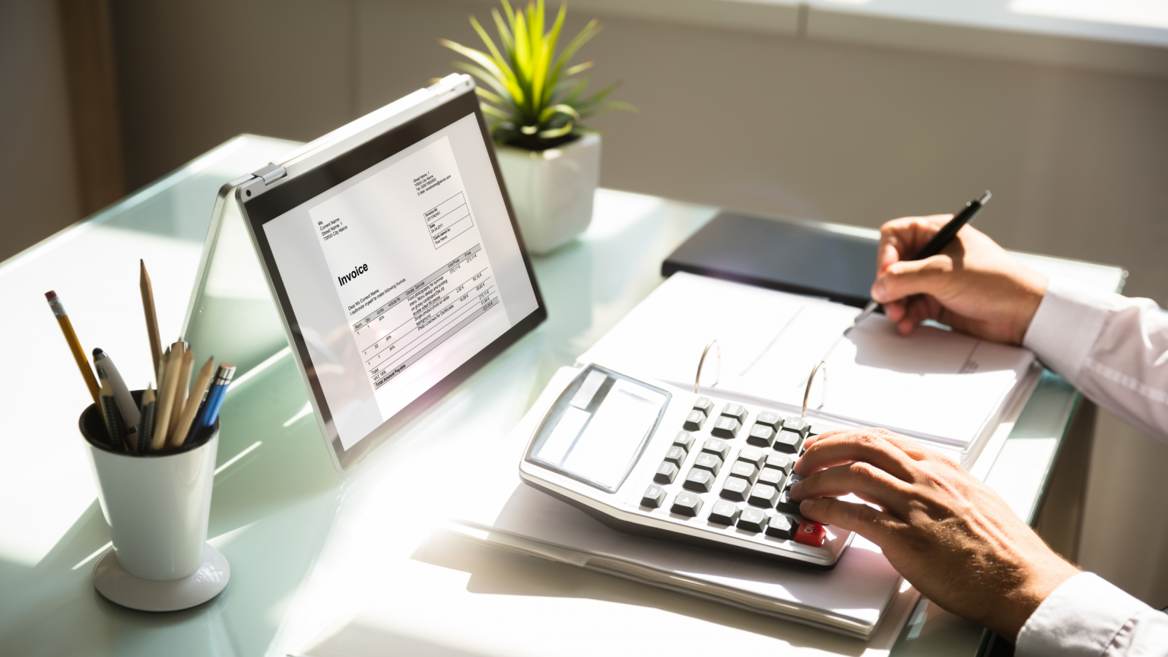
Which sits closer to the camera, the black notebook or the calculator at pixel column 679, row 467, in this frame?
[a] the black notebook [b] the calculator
b

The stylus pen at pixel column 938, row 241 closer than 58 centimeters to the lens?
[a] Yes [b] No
b

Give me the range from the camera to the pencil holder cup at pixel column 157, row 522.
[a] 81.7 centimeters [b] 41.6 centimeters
a

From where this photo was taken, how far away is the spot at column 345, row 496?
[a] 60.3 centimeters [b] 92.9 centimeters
b

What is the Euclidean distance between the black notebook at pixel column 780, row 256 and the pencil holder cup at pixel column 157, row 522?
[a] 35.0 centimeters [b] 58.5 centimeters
b

